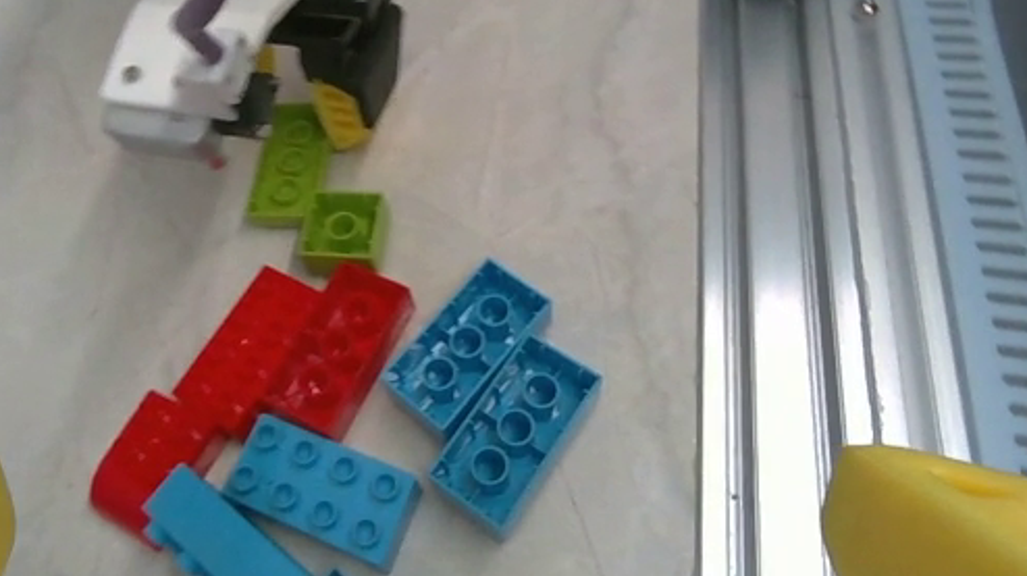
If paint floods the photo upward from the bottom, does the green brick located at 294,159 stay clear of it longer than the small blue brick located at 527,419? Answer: Yes.
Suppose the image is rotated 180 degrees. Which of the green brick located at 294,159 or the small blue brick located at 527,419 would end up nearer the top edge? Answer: The small blue brick.
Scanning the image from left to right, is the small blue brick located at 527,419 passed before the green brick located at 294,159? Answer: No.
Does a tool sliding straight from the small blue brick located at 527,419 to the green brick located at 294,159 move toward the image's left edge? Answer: Yes.
